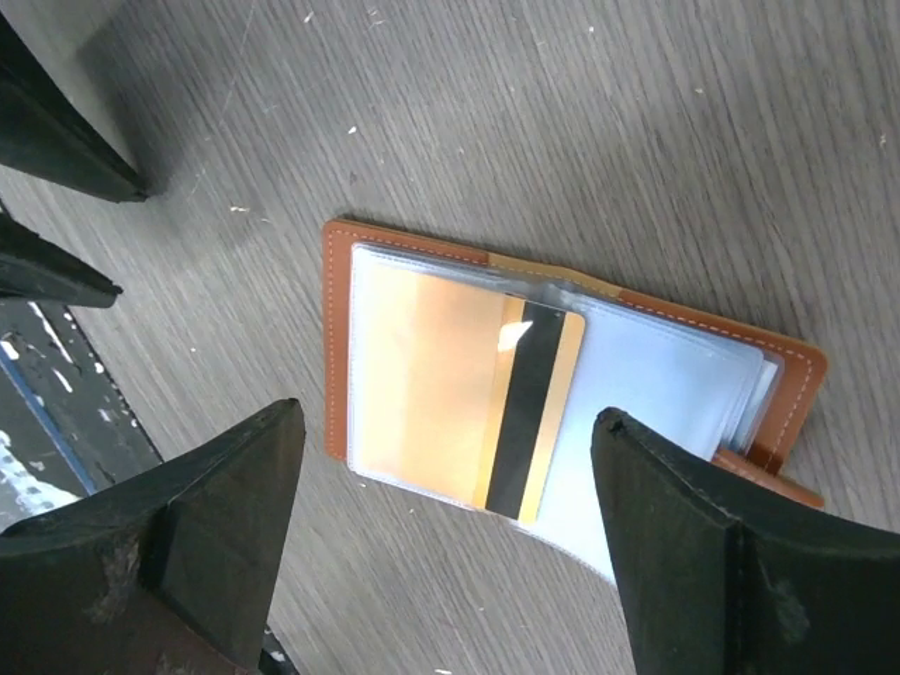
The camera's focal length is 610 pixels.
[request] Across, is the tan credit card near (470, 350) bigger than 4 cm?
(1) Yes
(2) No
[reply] 1
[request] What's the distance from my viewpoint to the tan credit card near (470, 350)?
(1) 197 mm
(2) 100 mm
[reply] 1
